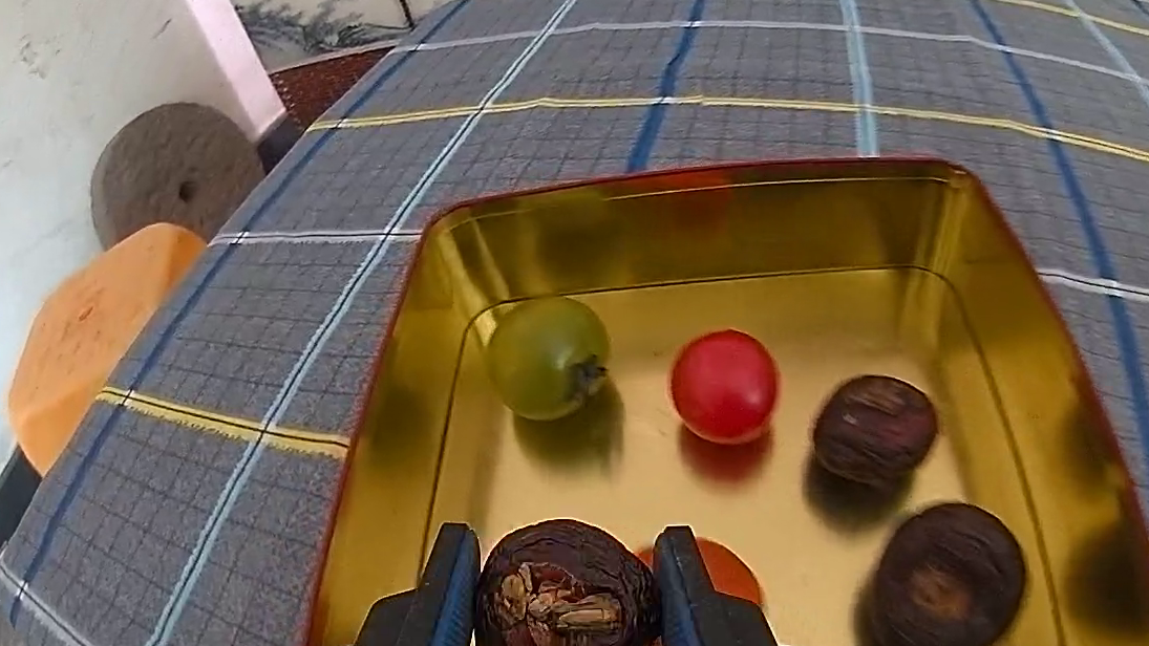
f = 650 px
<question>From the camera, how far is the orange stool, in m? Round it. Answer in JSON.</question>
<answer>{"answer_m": 0.60}</answer>
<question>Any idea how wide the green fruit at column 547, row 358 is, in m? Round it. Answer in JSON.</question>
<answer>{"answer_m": 0.03}</answer>
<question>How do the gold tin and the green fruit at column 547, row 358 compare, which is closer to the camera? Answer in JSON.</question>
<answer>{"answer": "gold tin"}</answer>
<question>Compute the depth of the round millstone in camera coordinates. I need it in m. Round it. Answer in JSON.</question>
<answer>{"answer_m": 1.23}</answer>
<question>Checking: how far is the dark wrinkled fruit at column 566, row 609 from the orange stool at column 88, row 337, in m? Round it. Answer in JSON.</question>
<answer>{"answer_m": 0.75}</answer>
